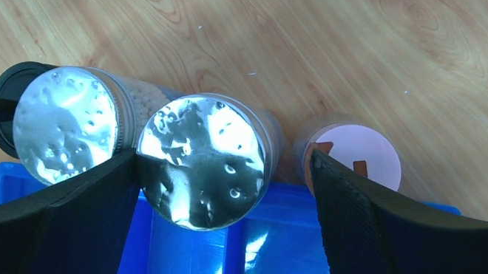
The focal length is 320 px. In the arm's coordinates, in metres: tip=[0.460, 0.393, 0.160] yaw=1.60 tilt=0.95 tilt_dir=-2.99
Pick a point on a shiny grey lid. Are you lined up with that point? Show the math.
Shiny grey lid: at (205, 182)
Going straight down, the gripper lands at: (223, 154)
Offset right in the picture ≈ -0.002 m
Offset up in the picture ≈ -0.011 m
Picture right, in the arm's axes = (cos(yaw), sin(yaw)) = (cos(1.60), sin(1.60)) = (-0.029, 1.000)
Picture up, in the arm's axes = (-sin(yaw), cos(yaw)) = (-1.000, -0.029)
Move = offset right × picture right + offset up × picture up = -0.002 × (-0.029, 1.000) + (-0.011) × (-1.000, -0.029) = (0.011, -0.002) m
Goal = tip + move = (0.460, 0.393) + (0.011, -0.002) = (0.471, 0.391) m
Distance to move = √(0.011² + (-0.002)²) = 0.011 m
Lined up (within 0.02 m)? 0.011 < 0.02, so yes
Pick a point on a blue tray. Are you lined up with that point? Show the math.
Blue tray: at (261, 255)
Going straight down, the gripper lands at: (223, 154)
Offset right in the picture ≈ 0.005 m
Offset up in the picture ≈ -0.093 m
Picture right, in the arm's axes = (cos(yaw), sin(yaw)) = (cos(1.60), sin(1.60)) = (-0.029, 1.000)
Picture up, in the arm's axes = (-sin(yaw), cos(yaw)) = (-1.000, -0.029)
Move = offset right × picture right + offset up × picture up = 0.005 × (-0.029, 1.000) + (-0.093) × (-1.000, -0.029) = (0.093, 0.008) m
Goal = tip + move = (0.460, 0.393) + (0.093, 0.008) = (0.553, 0.401) m
Distance to move = √(0.093² + 0.008²) = 0.093 m
Lined up (within 0.02 m)? 0.093 ≥ 0.02, so no
